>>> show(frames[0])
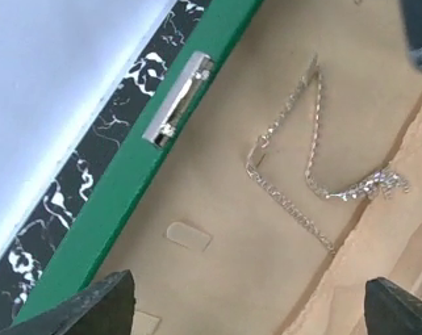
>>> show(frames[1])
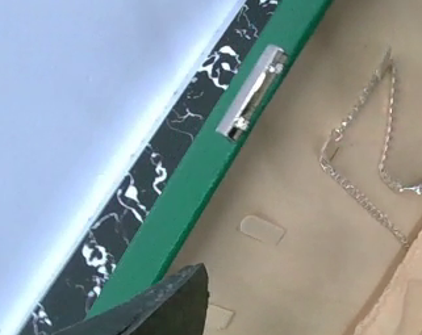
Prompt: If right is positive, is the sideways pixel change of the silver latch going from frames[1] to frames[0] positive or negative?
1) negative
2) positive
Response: 1

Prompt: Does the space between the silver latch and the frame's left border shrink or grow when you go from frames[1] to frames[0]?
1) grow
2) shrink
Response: 2

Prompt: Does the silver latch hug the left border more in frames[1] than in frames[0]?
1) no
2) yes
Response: 1

